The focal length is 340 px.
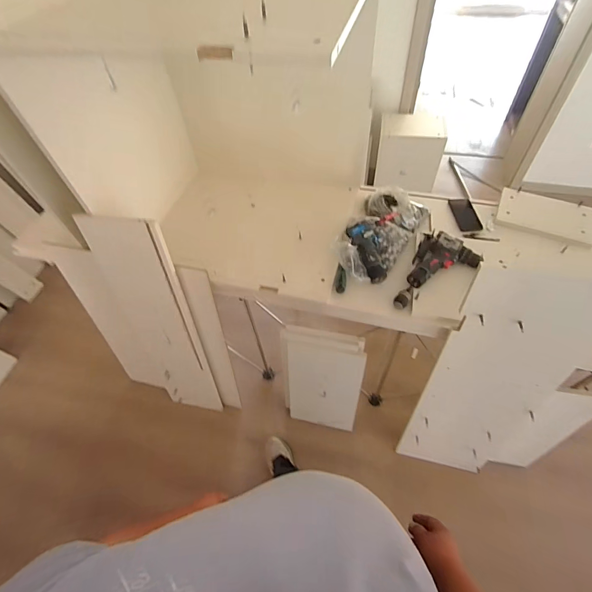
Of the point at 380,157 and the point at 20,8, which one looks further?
the point at 380,157

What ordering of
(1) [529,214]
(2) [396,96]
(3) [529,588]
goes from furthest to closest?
(2) [396,96], (3) [529,588], (1) [529,214]

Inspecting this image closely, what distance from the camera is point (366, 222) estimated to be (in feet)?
3.507

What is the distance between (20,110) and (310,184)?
797 millimetres

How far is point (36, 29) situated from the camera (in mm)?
751

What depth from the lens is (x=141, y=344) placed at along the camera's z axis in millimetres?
1375

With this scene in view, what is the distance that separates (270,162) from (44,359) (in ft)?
5.579

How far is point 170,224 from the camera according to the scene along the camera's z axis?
1225 mm

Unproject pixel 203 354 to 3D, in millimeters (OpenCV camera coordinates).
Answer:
(-366, 231, 1342)

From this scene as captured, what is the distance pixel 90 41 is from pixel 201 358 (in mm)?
1037

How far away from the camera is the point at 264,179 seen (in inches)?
48.63

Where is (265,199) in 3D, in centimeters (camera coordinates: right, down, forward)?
(-11.1, -35.5, 124.3)

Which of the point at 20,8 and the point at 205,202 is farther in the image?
the point at 205,202

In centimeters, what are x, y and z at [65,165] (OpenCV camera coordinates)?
(-61.4, -34.7, 90.0)

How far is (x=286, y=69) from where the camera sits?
107.4 centimetres

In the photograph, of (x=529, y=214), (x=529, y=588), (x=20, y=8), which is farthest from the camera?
(x=529, y=588)

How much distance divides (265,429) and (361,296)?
998 millimetres

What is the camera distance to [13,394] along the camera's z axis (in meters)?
1.800

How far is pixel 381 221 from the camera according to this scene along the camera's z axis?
3.600 feet

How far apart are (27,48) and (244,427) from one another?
154.0cm

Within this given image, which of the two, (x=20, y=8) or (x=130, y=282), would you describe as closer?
(x=20, y=8)

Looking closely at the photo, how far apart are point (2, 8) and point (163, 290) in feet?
2.354

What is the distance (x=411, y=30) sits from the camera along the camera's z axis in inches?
74.39
